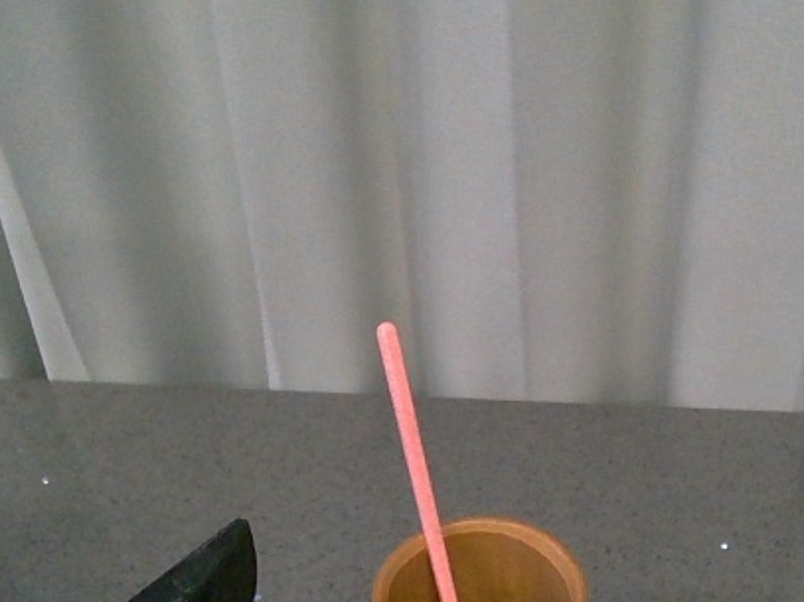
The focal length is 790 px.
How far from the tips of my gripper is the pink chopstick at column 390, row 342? 0.213 metres
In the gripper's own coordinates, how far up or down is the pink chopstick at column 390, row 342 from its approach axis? down: 0.075 metres
